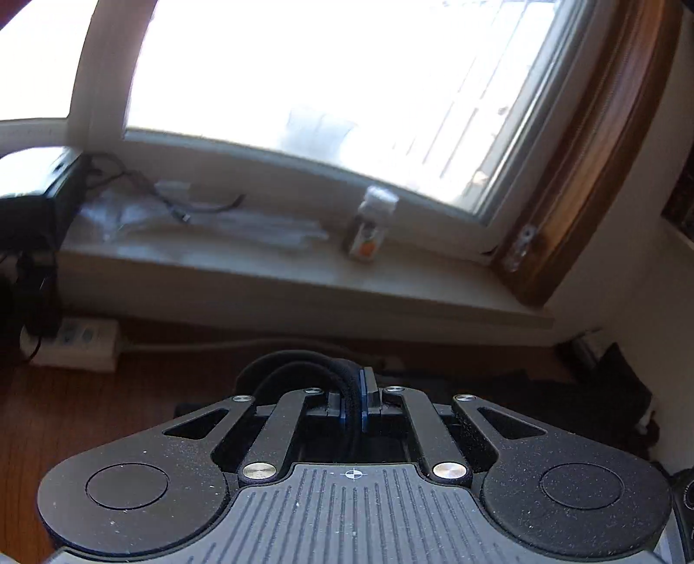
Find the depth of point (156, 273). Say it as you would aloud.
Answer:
twenty-five centimetres
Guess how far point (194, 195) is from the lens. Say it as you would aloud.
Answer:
thirty-two centimetres
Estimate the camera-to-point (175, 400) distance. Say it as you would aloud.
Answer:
twenty-seven centimetres
